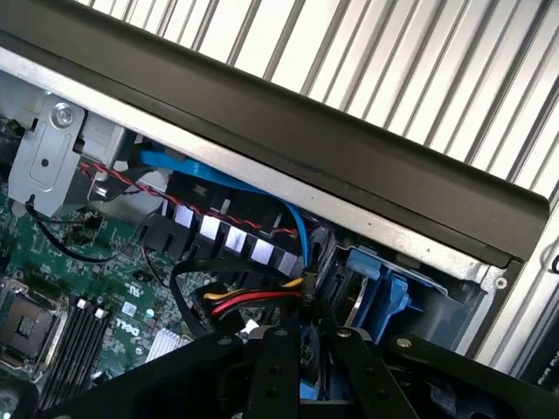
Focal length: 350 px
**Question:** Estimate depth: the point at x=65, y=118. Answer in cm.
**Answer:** It's about 25.0 centimeters away.

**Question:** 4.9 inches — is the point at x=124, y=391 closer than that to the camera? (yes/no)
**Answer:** Yes.

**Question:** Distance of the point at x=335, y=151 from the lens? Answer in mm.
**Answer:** 155 millimeters from the camera.

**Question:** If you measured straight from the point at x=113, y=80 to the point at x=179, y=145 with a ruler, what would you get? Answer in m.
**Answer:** Just about 0.048 meters.

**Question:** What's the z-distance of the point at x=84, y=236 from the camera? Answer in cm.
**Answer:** It's roughly 34.1 centimeters from the lens.

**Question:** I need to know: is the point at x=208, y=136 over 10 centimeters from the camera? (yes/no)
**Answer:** Yes.

